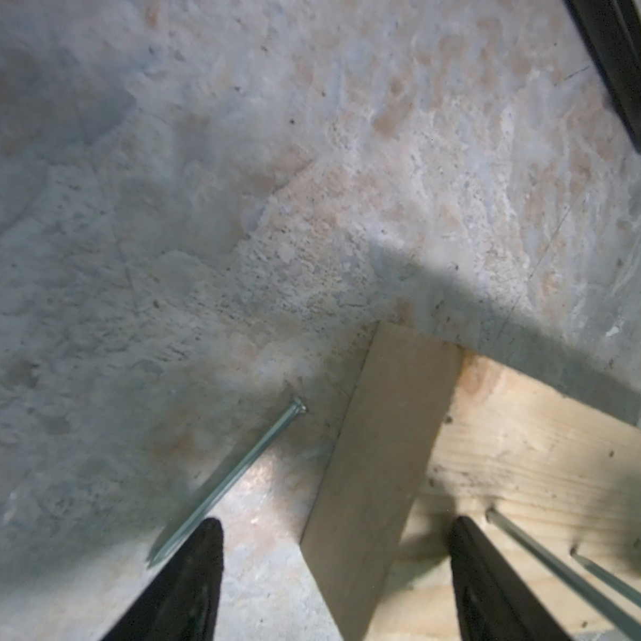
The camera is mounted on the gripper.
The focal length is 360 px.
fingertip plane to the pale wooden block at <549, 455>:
1.4 cm
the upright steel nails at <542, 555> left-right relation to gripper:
right
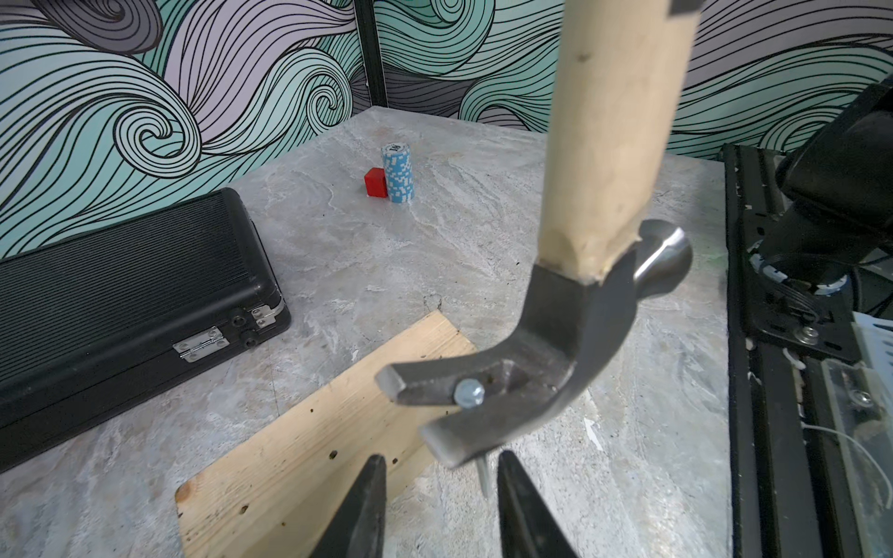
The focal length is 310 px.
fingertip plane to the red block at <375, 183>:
42.6 cm
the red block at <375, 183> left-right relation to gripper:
left
